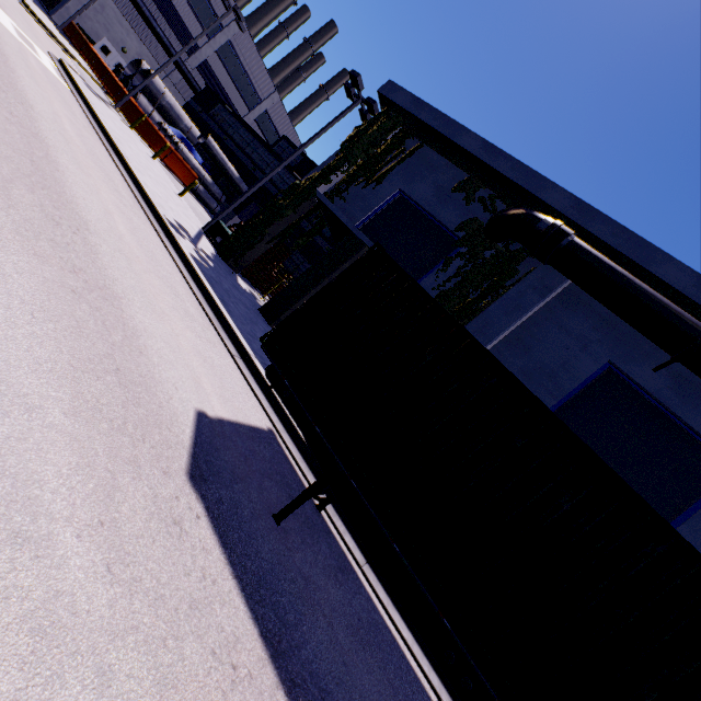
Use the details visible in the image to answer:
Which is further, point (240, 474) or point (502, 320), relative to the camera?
point (502, 320)

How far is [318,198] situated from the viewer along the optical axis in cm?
1535

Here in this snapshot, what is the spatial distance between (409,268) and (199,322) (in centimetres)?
841

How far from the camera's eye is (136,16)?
32.5m

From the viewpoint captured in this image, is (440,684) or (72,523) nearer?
(72,523)

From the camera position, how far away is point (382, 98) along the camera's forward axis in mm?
15328

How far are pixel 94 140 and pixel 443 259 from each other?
1253 centimetres

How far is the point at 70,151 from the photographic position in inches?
332

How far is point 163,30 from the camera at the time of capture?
1346 inches

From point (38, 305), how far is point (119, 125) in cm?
1952

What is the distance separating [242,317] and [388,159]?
32.7ft

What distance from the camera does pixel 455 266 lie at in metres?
12.9

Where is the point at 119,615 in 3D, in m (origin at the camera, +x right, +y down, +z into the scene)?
(-1.51, 1.73, 2.29)

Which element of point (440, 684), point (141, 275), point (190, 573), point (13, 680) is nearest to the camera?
point (13, 680)

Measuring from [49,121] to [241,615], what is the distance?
38.7 feet

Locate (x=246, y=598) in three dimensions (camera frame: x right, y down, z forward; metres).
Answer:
(-0.98, 2.35, 3.32)

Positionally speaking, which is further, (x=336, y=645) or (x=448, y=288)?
(x=448, y=288)

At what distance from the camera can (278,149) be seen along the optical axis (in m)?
35.6

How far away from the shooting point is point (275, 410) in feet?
25.2

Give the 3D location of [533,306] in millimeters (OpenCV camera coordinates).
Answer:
(5848, -1414, 11172)

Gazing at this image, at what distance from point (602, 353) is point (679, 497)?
417 centimetres

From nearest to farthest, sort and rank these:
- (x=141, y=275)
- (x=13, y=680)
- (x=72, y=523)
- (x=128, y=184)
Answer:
(x=13, y=680), (x=72, y=523), (x=141, y=275), (x=128, y=184)

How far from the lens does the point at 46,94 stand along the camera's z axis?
10.3 meters
